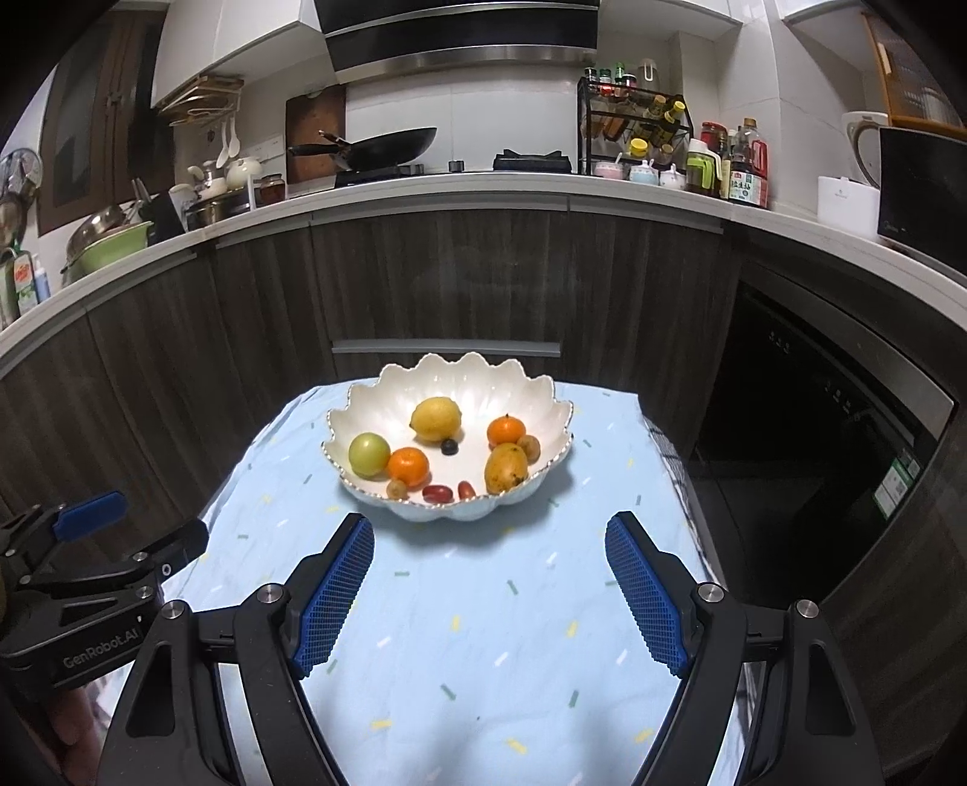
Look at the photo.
Report the depth value at the white scalloped bowl.
(A) 0.523 m (B) 0.241 m
Answer:
A
how wide the lemon is?
(A) 0.061 m (B) 0.134 m
Answer:
A
Depth estimate for the green apple, please.
(A) 0.548 m (B) 0.782 m (C) 0.383 m (D) 1.118 m
Answer:
C
Tell me the distance between the camera and the lemon.
(A) 1.674 m (B) 0.437 m (C) 0.855 m (D) 3.279 m
Answer:
B
Which one is more distant from the lens: the mango or the light blue cloth?
(A) the light blue cloth (B) the mango
Answer:
B
